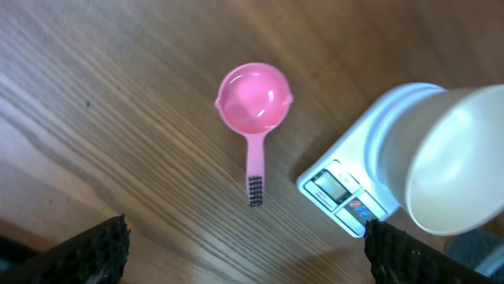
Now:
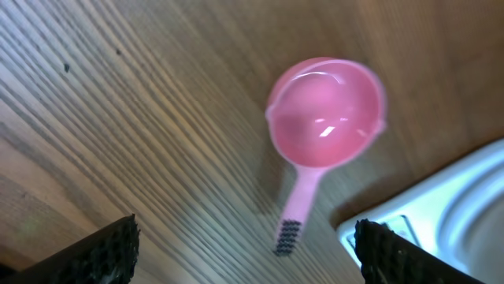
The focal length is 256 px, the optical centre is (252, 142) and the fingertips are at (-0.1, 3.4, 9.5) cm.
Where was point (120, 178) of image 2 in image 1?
[132, 173]
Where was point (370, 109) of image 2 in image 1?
[282, 89]
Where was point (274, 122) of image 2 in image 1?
[222, 109]
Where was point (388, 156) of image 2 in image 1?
[314, 121]
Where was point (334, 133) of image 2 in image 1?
[267, 109]
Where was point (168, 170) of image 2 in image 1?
[164, 160]
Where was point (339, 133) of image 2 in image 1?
[270, 108]
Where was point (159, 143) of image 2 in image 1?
[154, 143]
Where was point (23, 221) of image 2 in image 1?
[68, 219]
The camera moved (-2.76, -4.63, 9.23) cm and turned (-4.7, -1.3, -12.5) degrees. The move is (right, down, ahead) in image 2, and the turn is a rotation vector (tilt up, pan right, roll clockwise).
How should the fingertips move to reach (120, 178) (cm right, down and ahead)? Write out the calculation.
In image 1: (132, 173)
Lens distortion: small
Without the rotation = (132, 173) rotated by (4.7, 1.3, 12.5) degrees = (138, 126)
Parallax in y = 126 - 178 = -52 px
Pixels from centre = 126 - 142 = -16 px
Depth = (focal length * move down - pixels from centre * move ahead) / parallax = (256 * (-4.63) - (-16) * 9.23) / (-52) = (-1185.28 - (-147.68)) / (-52) = -1037.6 / (-52) = 20.0 cm
Right of the camera = (x - centre x) * depth / focal length = (120 - 252) * 20.0 / 256 = -10.3 cm
Down from the camera = (y - centre y) * depth / focal length = (178 - 142) * 20.0 / 256 = 2.8 cm
From the fingertips = (right, down, depth) - fingertips = (-10.3, 2.8, 20.0) - (-0.1, 3.4, 9.5) = (-10.2, -0.6, 10.5) cm
Between the fingers? no
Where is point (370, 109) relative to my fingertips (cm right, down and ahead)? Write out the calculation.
In image 1: (282, 89)
Lens distortion: small
Without the rotation = (282, 89) rotated by (4.7, 1.3, 12.5) degrees = (302, 75)
Parallax in x = 302 - 370 = -68 px
Pixels from centre = 302 - 252 = 50 px
Depth = (focal length * move right - pixels from centre * move ahead) / parallax = (256 * (-2.76) - 50 * 9.23) / (-68) = (-706.56 - 461.5) / (-68) = -1168.06 / (-68) = 17.2 cm
Right of the camera = (x - centre x) * depth / focal length = (370 - 252) * 17.2 / 256 = 7.9 cm
Down from the camera = (y - centre y) * depth / focal length = (109 - 142) * 17.2 / 256 = -2.2 cm
From the fingertips = (right, down, depth) - fingertips = (7.9, -2.2, 17.2) - (-0.1, 3.4, 9.5) = (8.0, -5.6, 7.7) cm
Between the fingers? no
